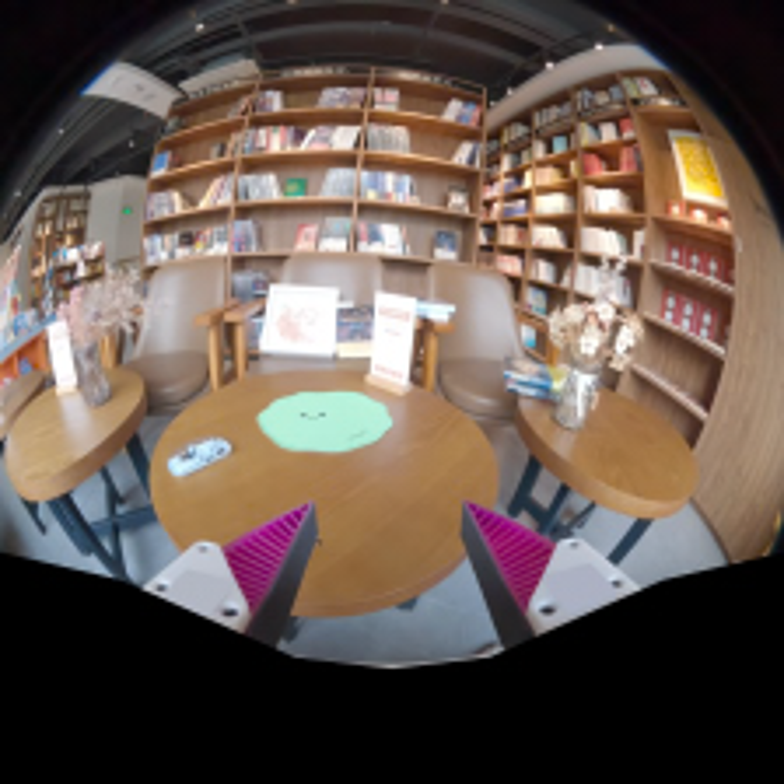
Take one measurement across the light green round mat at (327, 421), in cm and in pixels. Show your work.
Physical size ≈ 25.2 cm
Edges: (257, 421), (390, 421)
Size in pixels = 390 - 257 = 133 px
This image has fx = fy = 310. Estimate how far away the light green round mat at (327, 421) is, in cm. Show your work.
Distance from the camera = focal length · physical size / size in pixels = 310 · 25.2 / 133 = 58.7 cm
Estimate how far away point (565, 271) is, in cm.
252.1
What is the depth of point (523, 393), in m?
0.76
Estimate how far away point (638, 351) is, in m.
1.67
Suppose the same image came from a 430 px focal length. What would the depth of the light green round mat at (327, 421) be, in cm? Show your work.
Distance from the camera = focal length · physical size / size in pixels = 430 · 25.2 / 133 = 81.5 cm
